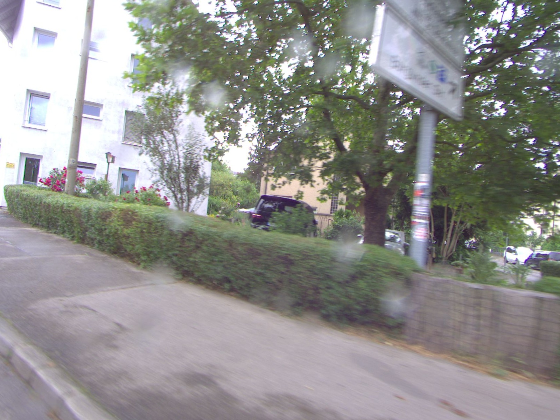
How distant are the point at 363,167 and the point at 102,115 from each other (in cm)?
1410

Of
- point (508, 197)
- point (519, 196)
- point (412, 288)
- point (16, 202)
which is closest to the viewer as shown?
point (412, 288)

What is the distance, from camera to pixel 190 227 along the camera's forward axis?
557 cm

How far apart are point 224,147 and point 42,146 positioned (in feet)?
33.3

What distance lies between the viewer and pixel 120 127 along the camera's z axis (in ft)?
55.2

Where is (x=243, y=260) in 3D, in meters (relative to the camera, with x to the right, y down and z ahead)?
(-0.53, 0.71, 5.03)

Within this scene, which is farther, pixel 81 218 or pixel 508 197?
pixel 81 218

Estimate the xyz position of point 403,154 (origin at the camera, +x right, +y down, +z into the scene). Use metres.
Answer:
(2.43, -1.05, 6.79)

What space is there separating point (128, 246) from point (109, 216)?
87 cm

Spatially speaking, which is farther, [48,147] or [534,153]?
[48,147]

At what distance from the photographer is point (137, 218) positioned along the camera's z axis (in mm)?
6433

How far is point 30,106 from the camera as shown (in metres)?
15.9

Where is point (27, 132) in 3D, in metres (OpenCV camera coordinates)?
(-11.19, -3.30, 15.54)

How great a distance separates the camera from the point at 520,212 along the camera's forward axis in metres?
7.21

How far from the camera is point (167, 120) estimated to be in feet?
31.5

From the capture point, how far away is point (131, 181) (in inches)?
679

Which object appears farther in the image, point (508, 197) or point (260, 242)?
point (508, 197)

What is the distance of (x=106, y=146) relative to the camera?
1663cm

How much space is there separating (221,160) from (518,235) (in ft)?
30.4

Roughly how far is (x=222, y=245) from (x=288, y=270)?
45.4 inches

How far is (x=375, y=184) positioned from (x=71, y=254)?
21.4 ft

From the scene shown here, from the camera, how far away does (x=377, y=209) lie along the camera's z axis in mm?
9929

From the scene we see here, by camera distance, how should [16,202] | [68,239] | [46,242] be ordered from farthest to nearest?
[16,202] → [68,239] → [46,242]
